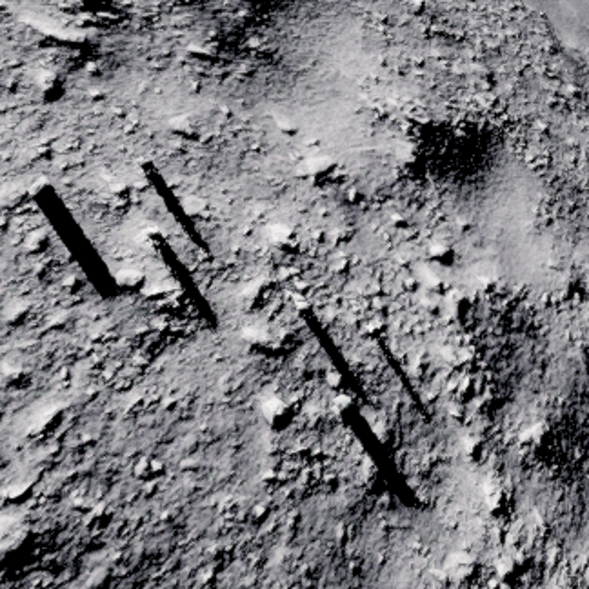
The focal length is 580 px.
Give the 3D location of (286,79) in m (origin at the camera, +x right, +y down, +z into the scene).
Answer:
(-0.03, -0.80, 2.14)

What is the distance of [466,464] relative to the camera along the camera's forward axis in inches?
67.8

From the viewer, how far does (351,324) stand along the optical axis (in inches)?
68.9

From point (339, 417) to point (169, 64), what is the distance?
124 cm

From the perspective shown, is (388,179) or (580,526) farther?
(388,179)

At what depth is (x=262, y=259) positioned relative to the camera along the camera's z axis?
1695 mm

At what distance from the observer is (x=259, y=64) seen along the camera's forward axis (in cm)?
210

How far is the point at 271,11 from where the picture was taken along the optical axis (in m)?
2.30

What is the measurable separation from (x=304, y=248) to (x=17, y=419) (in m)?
0.95

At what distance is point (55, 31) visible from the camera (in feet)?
5.62

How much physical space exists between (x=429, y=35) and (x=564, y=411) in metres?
1.88

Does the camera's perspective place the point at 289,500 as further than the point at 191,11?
No

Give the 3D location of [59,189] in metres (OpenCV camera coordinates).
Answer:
(-0.61, -0.27, 1.47)

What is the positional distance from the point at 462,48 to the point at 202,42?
5.11ft

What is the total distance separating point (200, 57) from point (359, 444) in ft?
4.50

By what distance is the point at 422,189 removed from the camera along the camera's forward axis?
2234mm

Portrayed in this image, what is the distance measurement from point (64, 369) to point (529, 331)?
1.62m

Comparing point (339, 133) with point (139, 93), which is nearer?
point (139, 93)

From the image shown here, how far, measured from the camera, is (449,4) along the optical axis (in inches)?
123

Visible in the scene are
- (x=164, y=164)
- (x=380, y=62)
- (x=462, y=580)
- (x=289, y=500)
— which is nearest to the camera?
(x=289, y=500)

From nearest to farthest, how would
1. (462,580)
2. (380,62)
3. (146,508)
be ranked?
1. (146,508)
2. (462,580)
3. (380,62)

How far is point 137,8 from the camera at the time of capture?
1.94 metres

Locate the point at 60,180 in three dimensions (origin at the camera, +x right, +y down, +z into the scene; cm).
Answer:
(-61, -30, 148)
